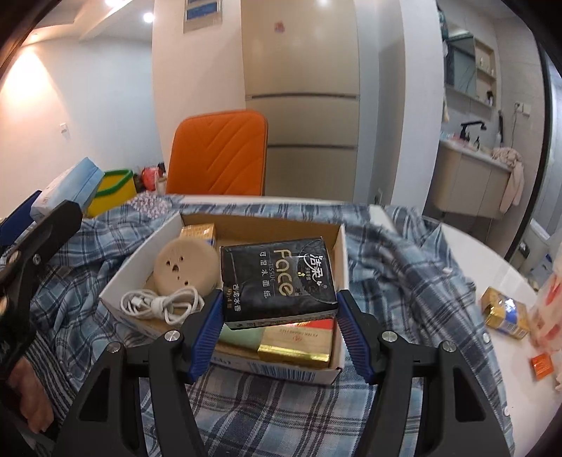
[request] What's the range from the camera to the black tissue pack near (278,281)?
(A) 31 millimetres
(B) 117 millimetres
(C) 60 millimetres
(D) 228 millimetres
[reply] B
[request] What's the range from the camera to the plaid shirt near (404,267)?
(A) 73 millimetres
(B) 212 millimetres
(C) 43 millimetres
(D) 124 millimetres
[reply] B
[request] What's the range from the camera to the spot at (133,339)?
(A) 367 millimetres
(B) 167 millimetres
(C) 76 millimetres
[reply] B
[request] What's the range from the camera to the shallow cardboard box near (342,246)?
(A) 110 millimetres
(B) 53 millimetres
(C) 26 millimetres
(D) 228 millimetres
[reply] D
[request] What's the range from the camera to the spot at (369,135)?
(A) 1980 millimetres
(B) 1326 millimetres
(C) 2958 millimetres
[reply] B
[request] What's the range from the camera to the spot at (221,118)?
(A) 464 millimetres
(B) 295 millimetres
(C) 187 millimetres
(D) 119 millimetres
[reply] A
